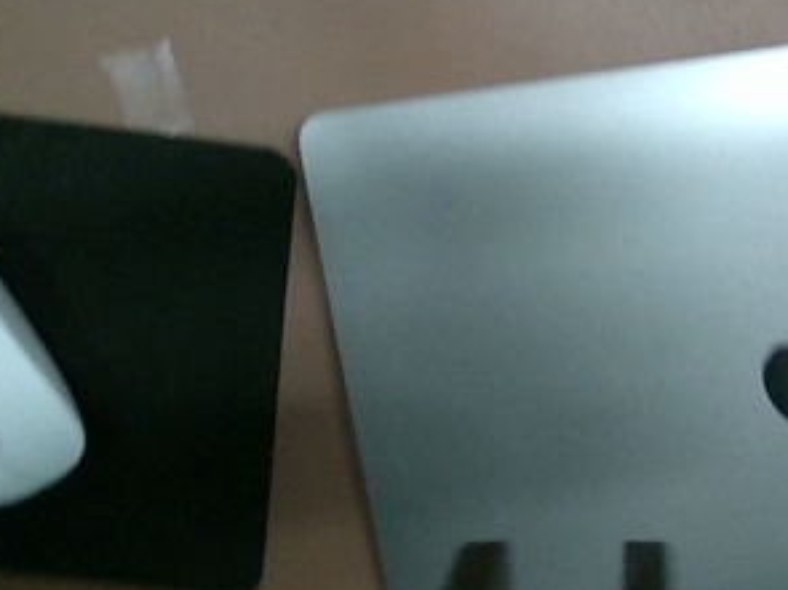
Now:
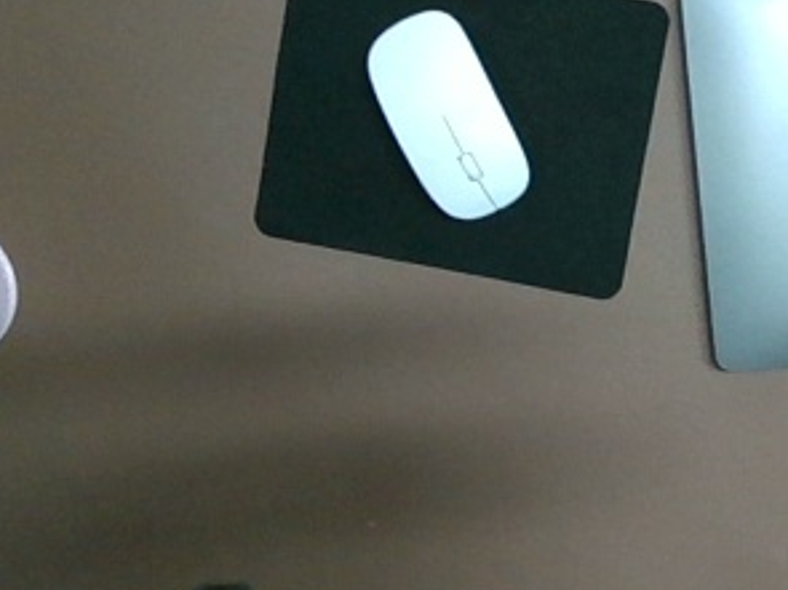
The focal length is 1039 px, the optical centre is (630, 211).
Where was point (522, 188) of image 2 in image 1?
[73, 456]
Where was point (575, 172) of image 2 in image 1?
[164, 419]
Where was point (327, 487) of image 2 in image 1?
out of view
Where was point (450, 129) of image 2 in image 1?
out of view
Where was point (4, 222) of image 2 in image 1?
out of view
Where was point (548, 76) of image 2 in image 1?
[106, 272]
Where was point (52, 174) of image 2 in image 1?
out of view
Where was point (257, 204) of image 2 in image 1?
out of view
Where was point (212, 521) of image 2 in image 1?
out of view
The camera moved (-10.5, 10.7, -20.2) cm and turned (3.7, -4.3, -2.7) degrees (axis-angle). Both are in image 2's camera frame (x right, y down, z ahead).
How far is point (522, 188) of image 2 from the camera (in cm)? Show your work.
Same point in image 1: (73, 456)
Lens distortion: small
Corrected for the turn = (73, 456) rotated by (-3.7, 4.3, 2.7) degrees = (150, 493)
Parallax in x = 150 - 522 = -372 px
Pixels from centre = 150 - 630 = -480 px
Depth = (focal length · move right - pixels from centre · move ahead) / parallax = (1039 · (-10.5) - (-480) · (-20.2)) / (-372) = (-10909.5 - 9696) / (-372) = -20605.5 / (-372) = 55.4 cm
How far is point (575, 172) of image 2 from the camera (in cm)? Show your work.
Same point in image 1: (164, 419)
Lens distortion: small
Corrected for the turn = (164, 419) rotated by (-3.7, 4.3, 2.7) degrees = (238, 462)
Parallax in x = 238 - 575 = -337 px
Pixels from centre = 238 - 630 = -392 px
Depth = (focal length · move right - pixels from centre · move ahead) / parallax = (1039 · (-10.5) - (-392) · (-20.2)) / (-337) = (-10909.5 - 7918.4) / (-337) = -18827.9 / (-337) = 55.9 cm
